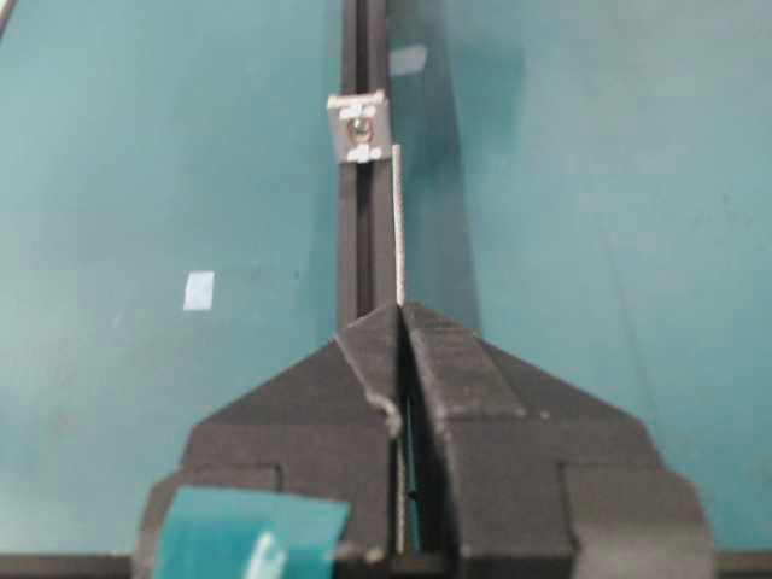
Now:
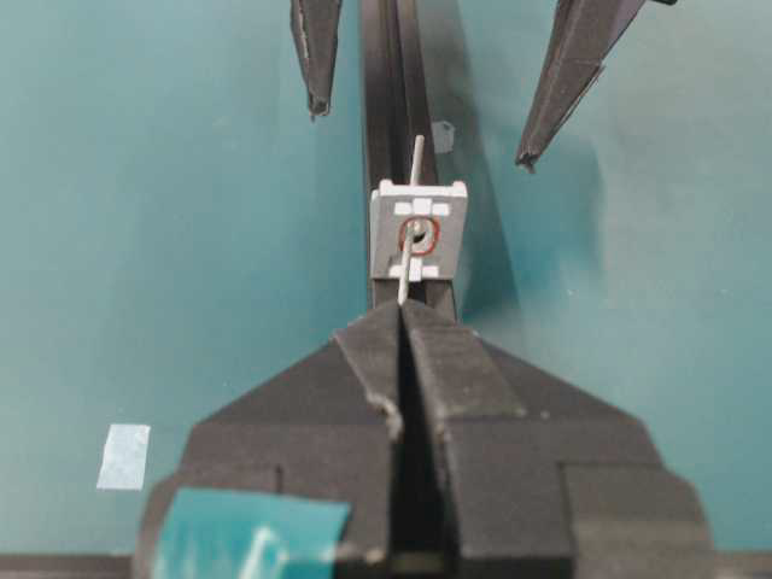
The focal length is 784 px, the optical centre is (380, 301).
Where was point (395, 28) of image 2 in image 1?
out of view
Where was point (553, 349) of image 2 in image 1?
[486, 205]
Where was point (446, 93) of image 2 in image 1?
[423, 25]
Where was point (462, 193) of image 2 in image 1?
[381, 97]
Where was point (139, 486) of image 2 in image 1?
[208, 309]
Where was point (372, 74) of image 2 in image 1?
[348, 21]
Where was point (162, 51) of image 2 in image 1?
[210, 20]
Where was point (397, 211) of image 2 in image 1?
[341, 115]
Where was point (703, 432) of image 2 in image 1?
[588, 251]
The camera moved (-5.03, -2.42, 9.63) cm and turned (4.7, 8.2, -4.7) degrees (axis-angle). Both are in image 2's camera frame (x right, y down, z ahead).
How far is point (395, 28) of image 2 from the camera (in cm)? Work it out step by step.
In image 1: out of view, so can't triangulate
Depth ~ 25.7 cm
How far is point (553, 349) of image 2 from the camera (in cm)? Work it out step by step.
In image 1: (486, 205)
Lens distortion: small
Without the rotation = (486, 205) rotated by (-4.7, -8.2, 4.7) degrees = (378, 275)
Disparity in x = 378 - 553 = -175 px
Pixels from centre = 378 - 380 = -2 px
Depth = (focal length * move right - pixels from centre * move ahead) / disparity = (784 * (-5.03) - (-2) * 9.63) / (-175) = (-3943.52 - (-19.26)) / (-175) = -3924.26 / (-175) = 22.4 cm
